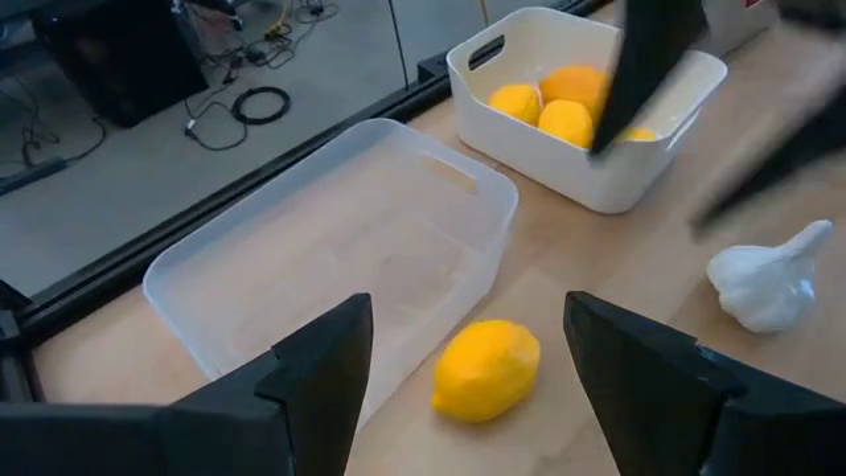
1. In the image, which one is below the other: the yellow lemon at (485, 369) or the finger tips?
the yellow lemon at (485, 369)
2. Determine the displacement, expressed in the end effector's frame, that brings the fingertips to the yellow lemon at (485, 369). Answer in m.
right 0.022 metres, down 0.090 metres, forward 0.099 metres
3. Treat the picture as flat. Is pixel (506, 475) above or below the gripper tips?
below
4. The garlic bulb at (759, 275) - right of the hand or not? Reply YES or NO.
YES
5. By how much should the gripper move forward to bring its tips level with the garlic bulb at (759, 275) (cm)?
about 14.1 centimetres
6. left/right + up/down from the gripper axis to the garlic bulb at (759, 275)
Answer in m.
right 0.193 metres, down 0.053 metres
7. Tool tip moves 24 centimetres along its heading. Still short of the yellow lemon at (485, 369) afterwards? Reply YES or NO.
NO
